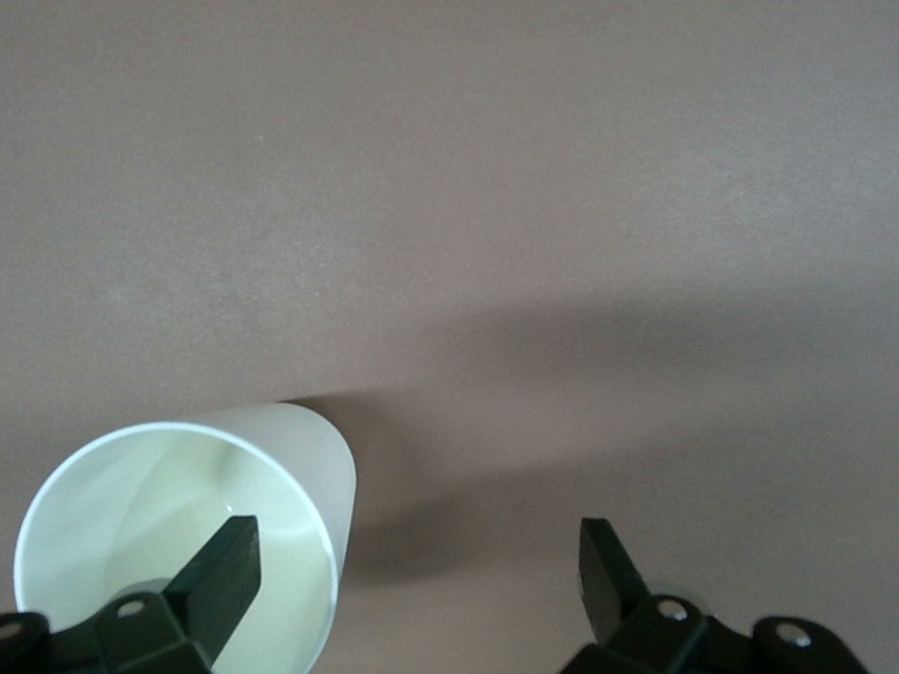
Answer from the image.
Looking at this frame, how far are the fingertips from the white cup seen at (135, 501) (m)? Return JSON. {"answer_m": 0.086}
